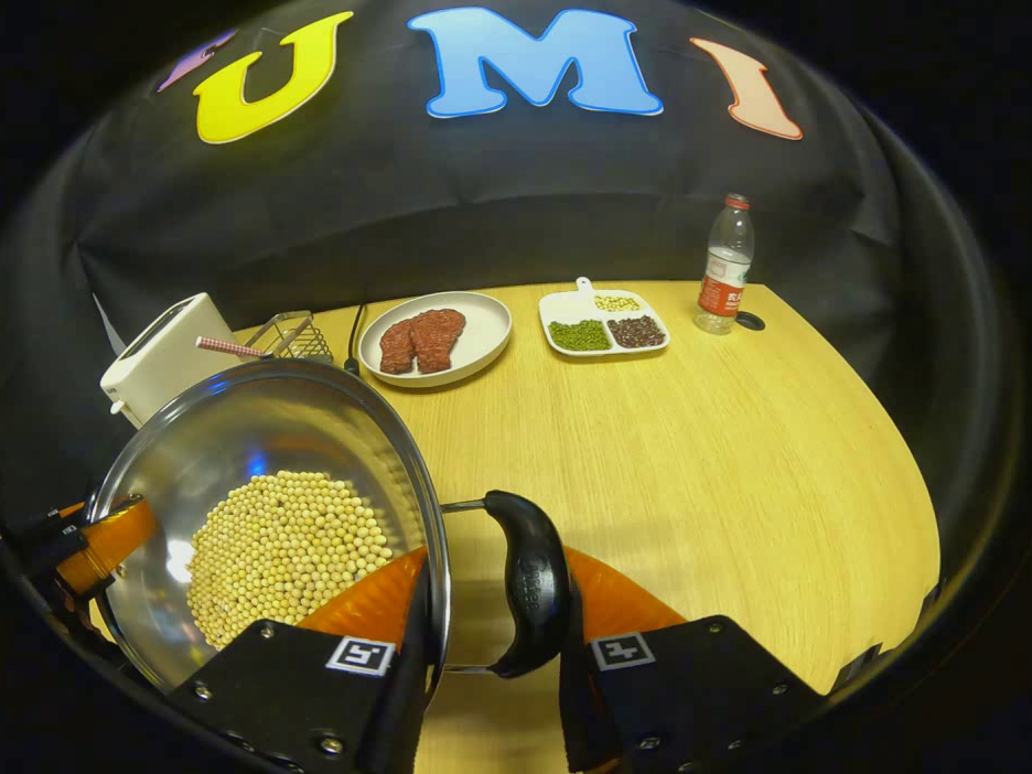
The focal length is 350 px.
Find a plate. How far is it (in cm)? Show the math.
Pixel: (484, 337)
Edge pixels: (359, 357), (510, 323)
Span in the image = sqrt((510 - 359)^2 + (357 - 323)^2) = 155 px
True span: about 20.6 cm
Depth = focal length * true span / span in the image = 350 * 20.6 / 155 = 46.5 cm
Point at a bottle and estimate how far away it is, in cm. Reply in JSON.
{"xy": [729, 238], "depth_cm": 30.8}
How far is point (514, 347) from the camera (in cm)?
44.2
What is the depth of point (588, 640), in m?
0.07
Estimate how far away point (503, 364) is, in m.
0.42
